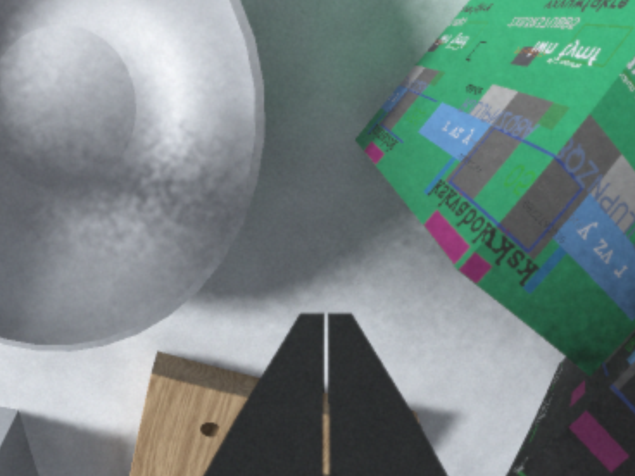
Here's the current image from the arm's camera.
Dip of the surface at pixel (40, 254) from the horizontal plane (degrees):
39
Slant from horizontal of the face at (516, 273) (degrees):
0
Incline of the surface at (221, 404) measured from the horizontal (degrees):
0
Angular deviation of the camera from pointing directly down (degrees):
23
